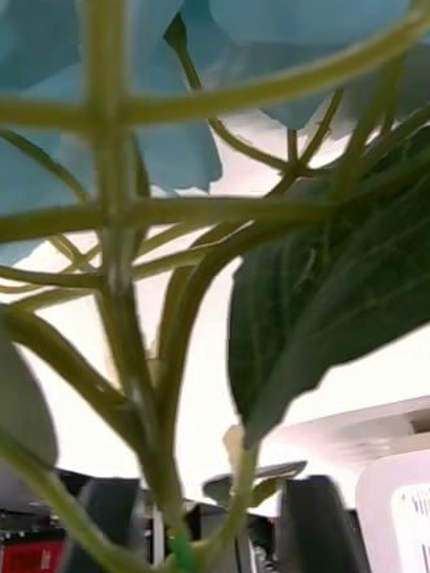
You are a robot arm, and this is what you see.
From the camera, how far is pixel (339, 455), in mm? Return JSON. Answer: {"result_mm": 397}
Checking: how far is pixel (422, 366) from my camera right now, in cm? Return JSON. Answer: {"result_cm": 24.0}
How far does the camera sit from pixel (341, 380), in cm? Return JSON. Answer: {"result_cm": 25.2}
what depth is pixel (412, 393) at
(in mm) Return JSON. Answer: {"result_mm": 277}
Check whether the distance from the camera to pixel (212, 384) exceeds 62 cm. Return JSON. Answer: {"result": false}
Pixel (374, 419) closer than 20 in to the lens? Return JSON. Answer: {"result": true}
